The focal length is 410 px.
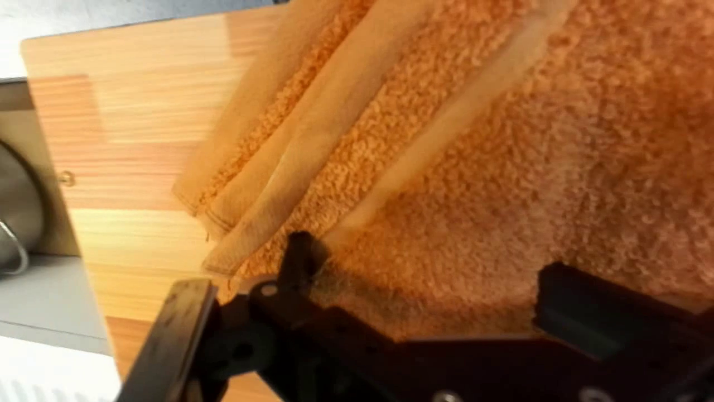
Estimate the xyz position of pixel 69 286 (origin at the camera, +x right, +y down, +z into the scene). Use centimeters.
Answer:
(-20.6, 6.1, 29.4)

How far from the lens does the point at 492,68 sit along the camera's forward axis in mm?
122

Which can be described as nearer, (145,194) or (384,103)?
(384,103)

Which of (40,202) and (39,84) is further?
(40,202)

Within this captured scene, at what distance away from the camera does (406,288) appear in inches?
5.97

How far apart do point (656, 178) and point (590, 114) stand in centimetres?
2.7

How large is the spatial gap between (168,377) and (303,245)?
0.07 metres

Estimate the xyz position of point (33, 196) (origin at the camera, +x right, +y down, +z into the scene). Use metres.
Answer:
(-0.254, -0.004, 0.323)

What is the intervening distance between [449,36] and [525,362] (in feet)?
0.30

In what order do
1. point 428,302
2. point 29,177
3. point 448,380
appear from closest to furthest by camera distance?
point 448,380 < point 428,302 < point 29,177

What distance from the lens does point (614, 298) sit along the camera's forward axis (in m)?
0.10

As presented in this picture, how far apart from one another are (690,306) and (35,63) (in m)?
0.26

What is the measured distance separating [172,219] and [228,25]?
86 mm

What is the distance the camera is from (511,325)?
145 mm

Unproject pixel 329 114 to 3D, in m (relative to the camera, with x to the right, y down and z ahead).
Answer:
(-0.009, -0.029, 0.136)

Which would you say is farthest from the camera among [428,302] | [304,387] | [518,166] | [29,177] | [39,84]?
[29,177]

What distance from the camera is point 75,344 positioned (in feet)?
0.78

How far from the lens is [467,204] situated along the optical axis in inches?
5.39

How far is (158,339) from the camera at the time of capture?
0.09 m

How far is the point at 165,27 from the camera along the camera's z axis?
0.15 m

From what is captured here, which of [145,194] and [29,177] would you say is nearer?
[145,194]

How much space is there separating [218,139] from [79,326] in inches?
7.19

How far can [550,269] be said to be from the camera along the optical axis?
5.16 inches
